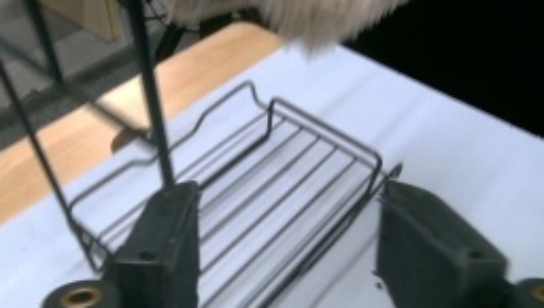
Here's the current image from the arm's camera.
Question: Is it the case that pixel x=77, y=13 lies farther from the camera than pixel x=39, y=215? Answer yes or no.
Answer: Yes.

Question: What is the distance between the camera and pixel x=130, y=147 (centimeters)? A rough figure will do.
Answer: 41

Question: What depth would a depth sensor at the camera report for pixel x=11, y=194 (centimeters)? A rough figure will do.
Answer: 38

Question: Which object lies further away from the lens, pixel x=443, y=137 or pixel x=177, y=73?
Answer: pixel x=177, y=73

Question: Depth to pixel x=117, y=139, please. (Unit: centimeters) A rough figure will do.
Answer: 44

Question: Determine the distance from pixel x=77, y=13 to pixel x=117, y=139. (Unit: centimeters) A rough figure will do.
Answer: 144

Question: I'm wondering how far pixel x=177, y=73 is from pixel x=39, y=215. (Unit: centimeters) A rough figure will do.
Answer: 24

